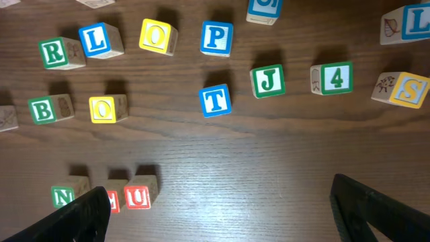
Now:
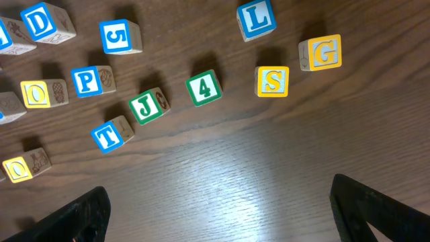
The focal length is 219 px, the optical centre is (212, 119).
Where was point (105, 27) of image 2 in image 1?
out of view
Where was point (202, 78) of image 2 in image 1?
[339, 68]
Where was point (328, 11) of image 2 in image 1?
out of view
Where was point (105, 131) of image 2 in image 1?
[215, 94]
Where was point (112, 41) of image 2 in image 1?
[261, 3]
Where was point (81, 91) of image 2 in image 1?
[206, 45]
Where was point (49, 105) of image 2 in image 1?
[164, 51]
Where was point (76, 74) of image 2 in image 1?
[208, 26]
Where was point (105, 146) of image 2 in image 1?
[209, 110]
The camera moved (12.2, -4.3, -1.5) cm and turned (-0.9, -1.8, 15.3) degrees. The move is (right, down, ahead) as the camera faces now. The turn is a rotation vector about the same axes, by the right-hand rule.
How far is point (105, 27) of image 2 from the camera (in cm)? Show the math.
In image 1: out of view, so can't triangulate
Estimated depth ~ 21.5 cm
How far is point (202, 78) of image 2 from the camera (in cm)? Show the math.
In image 1: (339, 68)
Lens distortion: small
Without the rotation = (339, 68) rotated by (0.9, 1.8, -15.3) degrees = (330, 30)
Shift in x = 330 - 202 = 128 px
Pixels from centre = 330 - 212 = 118 px
Depth = (focal length * move right - pixels from centre * move ahead) / shift = (219 * 12.2 - 118 * (-1.5)) / 128 = (2671.8 - (-177)) / 128 = 2848.8 / 128 = 22.3 cm
